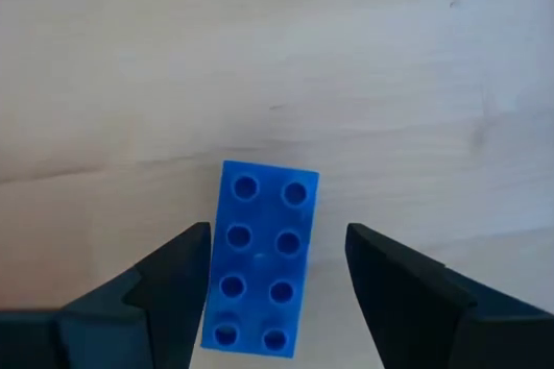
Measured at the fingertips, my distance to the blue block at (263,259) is 0.4 inches.
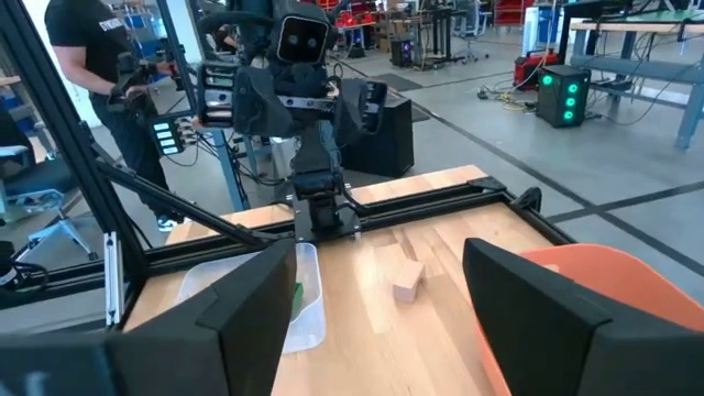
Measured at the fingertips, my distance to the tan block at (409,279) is 16.6 inches.
